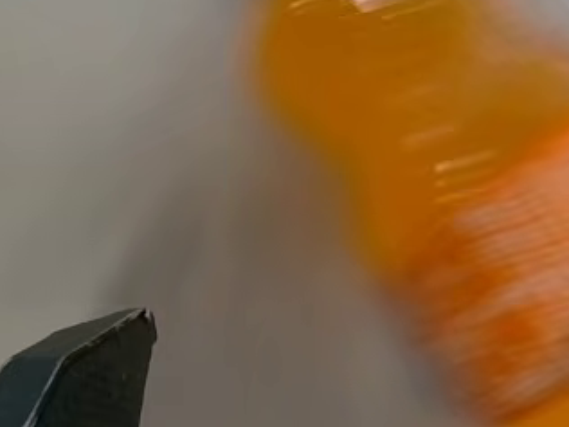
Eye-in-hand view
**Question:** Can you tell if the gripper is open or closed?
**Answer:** I can't tell for sure, because only one dark fingertip is in view.

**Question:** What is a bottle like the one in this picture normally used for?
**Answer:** It is normally used for holding a liquid, such as a drink.

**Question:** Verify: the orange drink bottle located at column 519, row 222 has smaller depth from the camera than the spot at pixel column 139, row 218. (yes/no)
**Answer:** Yes

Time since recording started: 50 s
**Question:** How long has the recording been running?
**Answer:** It has been running for 50 seconds.

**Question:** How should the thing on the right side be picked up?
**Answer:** Gently but firmly, around its middle.

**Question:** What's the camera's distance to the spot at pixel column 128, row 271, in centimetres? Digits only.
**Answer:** 13.8

